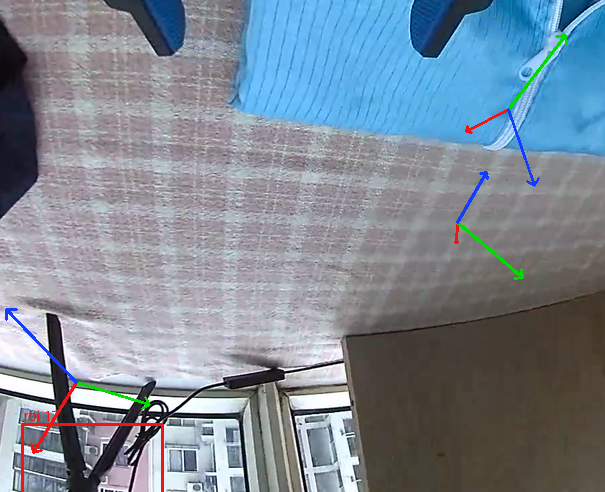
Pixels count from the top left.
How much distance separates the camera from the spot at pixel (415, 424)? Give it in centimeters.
40.1 centimetres.
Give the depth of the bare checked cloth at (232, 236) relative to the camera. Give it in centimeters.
28.7 centimetres.
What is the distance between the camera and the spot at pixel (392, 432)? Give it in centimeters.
39.5 centimetres.
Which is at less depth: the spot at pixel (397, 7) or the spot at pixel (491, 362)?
The spot at pixel (397, 7).
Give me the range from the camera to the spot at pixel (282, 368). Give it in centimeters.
46.0 centimetres.
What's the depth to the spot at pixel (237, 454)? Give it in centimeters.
50.9 centimetres.
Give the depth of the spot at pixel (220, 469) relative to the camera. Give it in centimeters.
49.3 centimetres.
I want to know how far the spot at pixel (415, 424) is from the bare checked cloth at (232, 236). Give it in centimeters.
28.4 centimetres.
